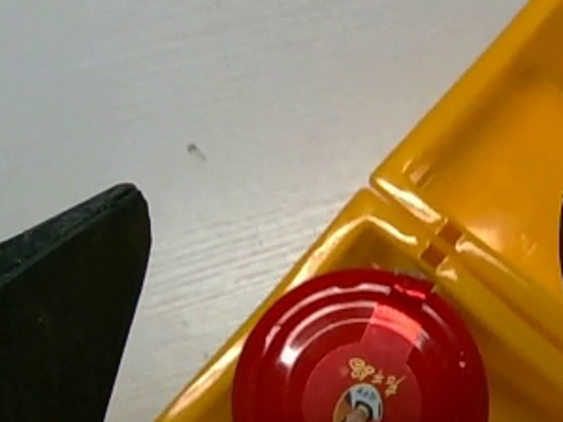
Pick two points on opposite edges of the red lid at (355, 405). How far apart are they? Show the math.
Actual span: about 6.4 cm
Edge pixels: (234, 405), (486, 405)
Span in pixels = 486 - 234 = 252 px
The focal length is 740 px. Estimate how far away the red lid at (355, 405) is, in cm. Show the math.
Distance = focal length * actual span / span in pixels = 740 * 6.4 / 252 = 18.8 cm
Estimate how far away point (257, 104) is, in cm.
35.1
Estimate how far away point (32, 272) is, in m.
0.101
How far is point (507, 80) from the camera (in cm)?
28.6
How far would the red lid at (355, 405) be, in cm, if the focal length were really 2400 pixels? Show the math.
Distance = focal length * actual span / span in pixels = 2400 * 6.4 / 252 = 61.0 cm
